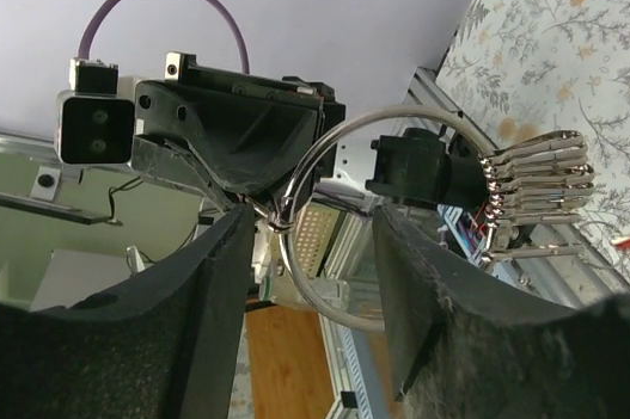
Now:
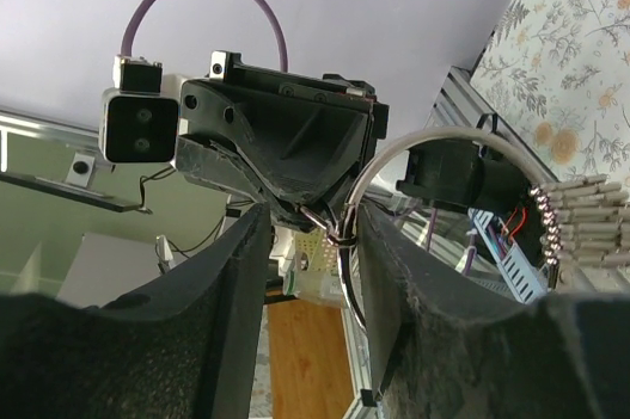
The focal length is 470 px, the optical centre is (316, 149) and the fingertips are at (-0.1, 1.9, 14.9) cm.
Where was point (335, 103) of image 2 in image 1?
[285, 101]
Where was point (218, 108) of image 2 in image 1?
[171, 107]
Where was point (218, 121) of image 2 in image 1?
[171, 120]
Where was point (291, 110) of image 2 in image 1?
[243, 108]
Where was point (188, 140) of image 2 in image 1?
[143, 139]
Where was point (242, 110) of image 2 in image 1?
[194, 108]
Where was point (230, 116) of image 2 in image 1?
[182, 114]
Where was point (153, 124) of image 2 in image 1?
[109, 125]
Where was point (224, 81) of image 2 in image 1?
[178, 82]
